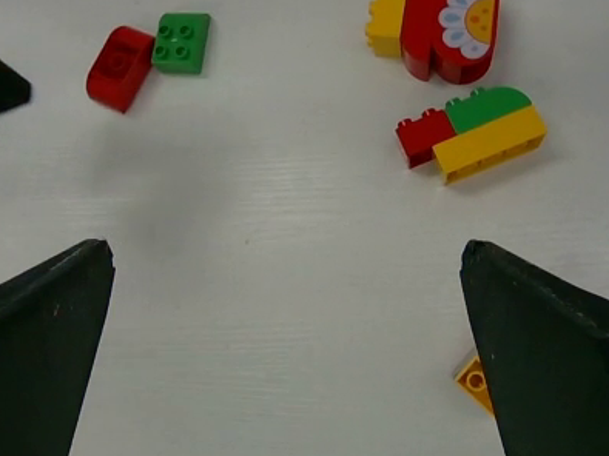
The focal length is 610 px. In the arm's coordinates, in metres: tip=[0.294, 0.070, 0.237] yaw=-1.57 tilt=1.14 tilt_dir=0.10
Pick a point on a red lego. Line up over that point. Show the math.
Red lego: pixel (122, 67)
Spot straight below the gripper: (372, 305)
Error right in the picture: about -0.169 m
Error up in the picture: about 0.167 m
Picture right, in the arm's axes = (cos(yaw), sin(yaw)) = (cos(-1.57), sin(-1.57)) = (0.001, -1.000)
Picture up, in the arm's axes = (-sin(yaw), cos(yaw)) = (1.000, 0.001)
Move = error right * picture right + error up * picture up = -0.169 * (0.001, -1.000) + 0.167 * (1.000, 0.001) = (0.167, 0.169) m
New position = tip + move = (0.294, 0.070) + (0.167, 0.169) = (0.461, 0.239) m
Distance to move = sqrt(0.167^2 + 0.169^2) = 0.238 m
Lined up to begin with (within 0.02 m)? 0.238 >= 0.02, so no
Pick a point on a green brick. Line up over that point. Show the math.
Green brick: pixel (184, 33)
Spot straight below the gripper: (372, 305)
Error right in the picture: about -0.126 m
Error up in the picture: about 0.192 m
Picture right, in the arm's axes = (cos(yaw), sin(yaw)) = (cos(-1.57), sin(-1.57)) = (0.001, -1.000)
Picture up, in the arm's axes = (-sin(yaw), cos(yaw)) = (1.000, 0.001)
Move = error right * picture right + error up * picture up = -0.126 * (0.001, -1.000) + 0.192 * (1.000, 0.001) = (0.192, 0.126) m
New position = tip + move = (0.294, 0.070) + (0.192, 0.126) = (0.486, 0.196) m
Distance to move = sqrt(0.192^2 + 0.126^2) = 0.230 m
Lined up to begin with (within 0.02 m)? 0.230 >= 0.02, so no
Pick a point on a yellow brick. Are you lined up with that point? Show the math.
Yellow brick: pixel (515, 133)
Spot straight below the gripper: (372, 305)
Error right in the picture: about 0.089 m
Error up in the picture: about 0.094 m
Picture right, in the arm's axes = (cos(yaw), sin(yaw)) = (cos(-1.57), sin(-1.57)) = (0.001, -1.000)
Picture up, in the arm's axes = (-sin(yaw), cos(yaw)) = (1.000, 0.001)
Move = error right * picture right + error up * picture up = 0.089 * (0.001, -1.000) + 0.094 * (1.000, 0.001) = (0.094, -0.089) m
New position = tip + move = (0.294, 0.070) + (0.094, -0.089) = (0.388, -0.019) m
Distance to move = sqrt(0.094^2 + (-0.089)^2) = 0.129 m
Lined up (within 0.02 m)? 0.129 >= 0.02, so no
